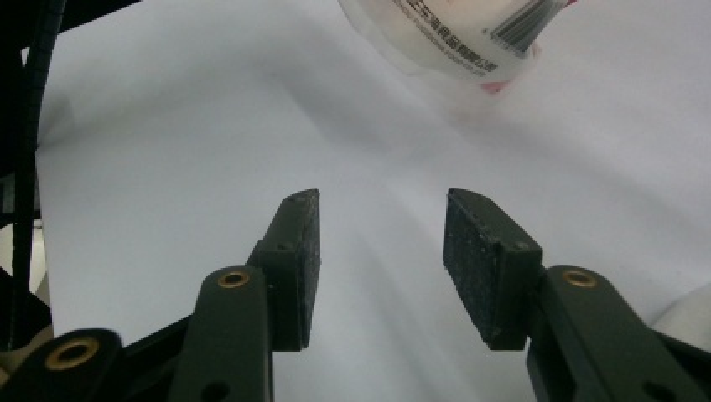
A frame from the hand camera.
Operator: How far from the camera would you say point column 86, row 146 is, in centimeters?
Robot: About 24.0 centimeters from the camera.
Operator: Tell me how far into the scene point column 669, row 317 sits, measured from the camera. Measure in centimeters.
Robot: Roughly 13.2 centimeters.
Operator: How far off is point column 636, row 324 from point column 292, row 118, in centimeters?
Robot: Around 19.7 centimeters, point to point.
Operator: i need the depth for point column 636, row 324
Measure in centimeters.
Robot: Somewhere near 5.7 centimeters.
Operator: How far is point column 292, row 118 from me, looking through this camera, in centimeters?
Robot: Estimated at 22.1 centimeters.
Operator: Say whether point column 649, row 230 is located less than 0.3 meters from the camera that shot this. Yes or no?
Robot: yes
